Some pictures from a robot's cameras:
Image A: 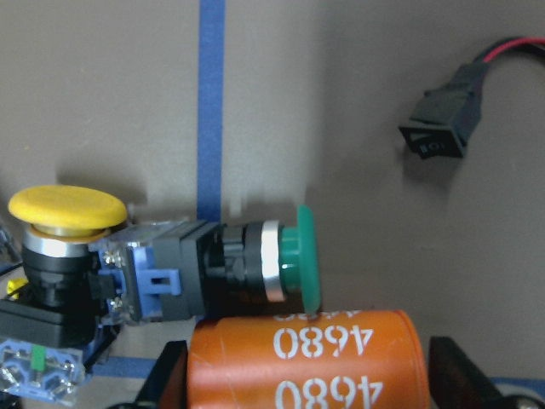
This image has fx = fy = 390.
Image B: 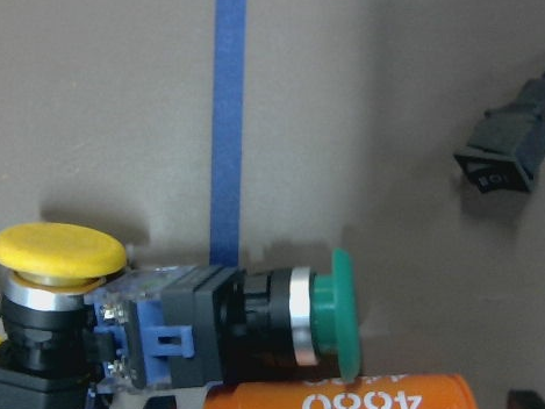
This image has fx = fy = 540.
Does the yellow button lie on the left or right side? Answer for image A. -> Left
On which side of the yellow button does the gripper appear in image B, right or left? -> Right
